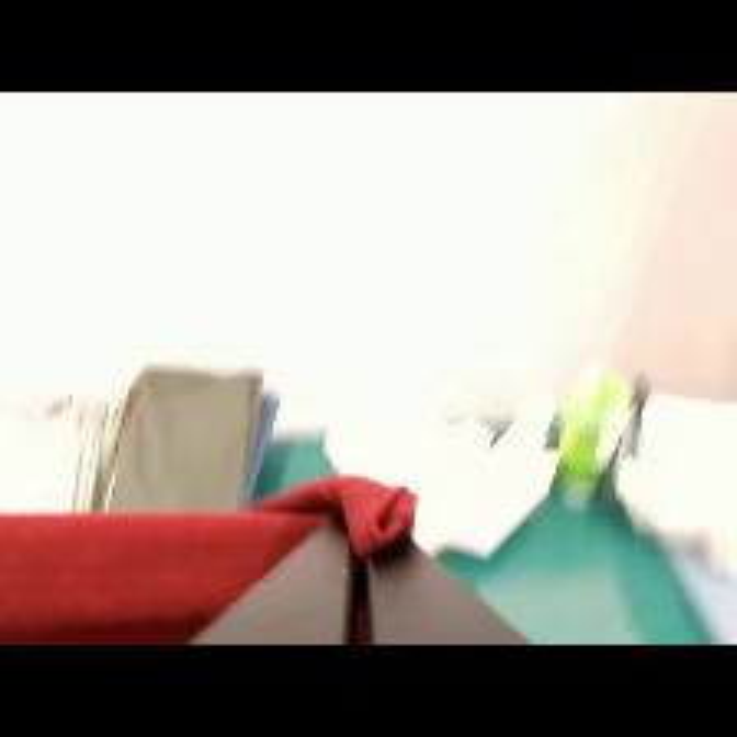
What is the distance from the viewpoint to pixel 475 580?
75.0 centimetres

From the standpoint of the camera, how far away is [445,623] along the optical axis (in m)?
0.109
